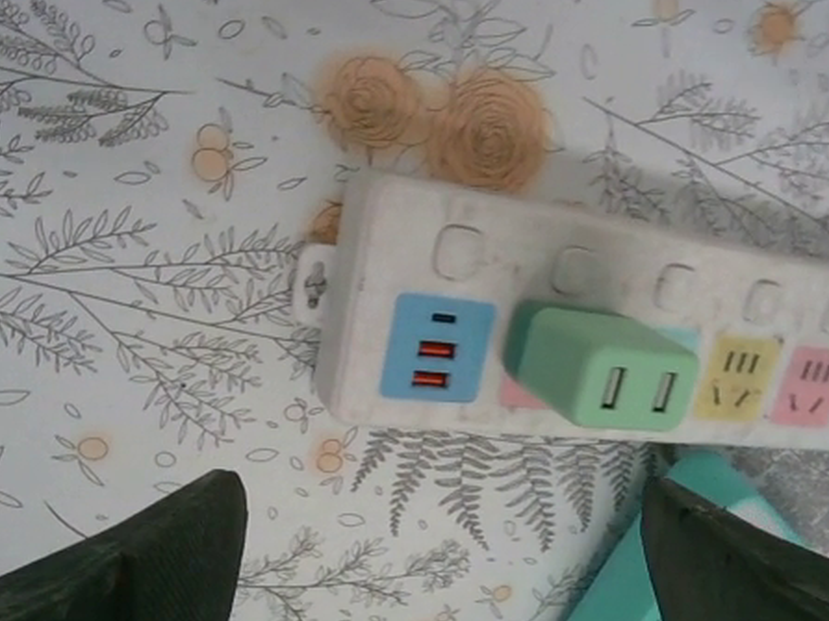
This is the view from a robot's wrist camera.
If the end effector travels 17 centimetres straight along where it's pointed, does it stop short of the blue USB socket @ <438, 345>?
No.
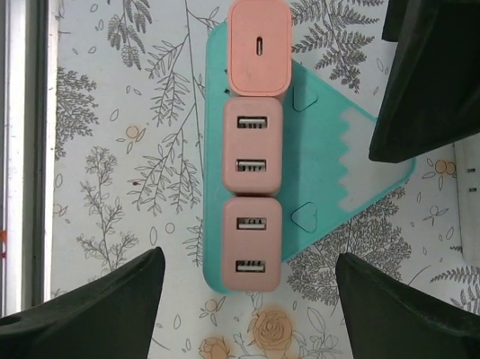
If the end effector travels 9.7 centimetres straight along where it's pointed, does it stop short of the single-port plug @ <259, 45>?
No.
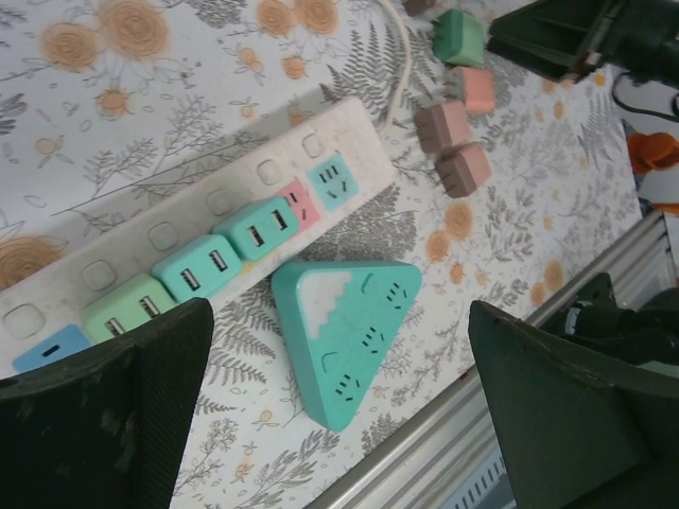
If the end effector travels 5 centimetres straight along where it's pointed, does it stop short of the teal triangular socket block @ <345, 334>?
Yes.
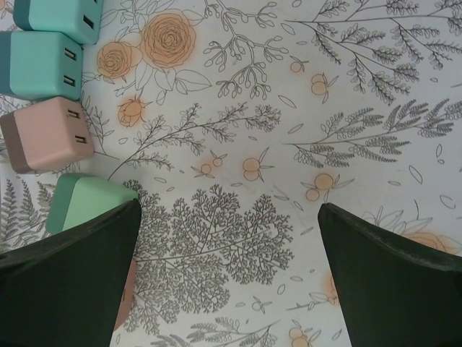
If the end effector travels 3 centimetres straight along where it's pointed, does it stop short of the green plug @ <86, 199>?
No.
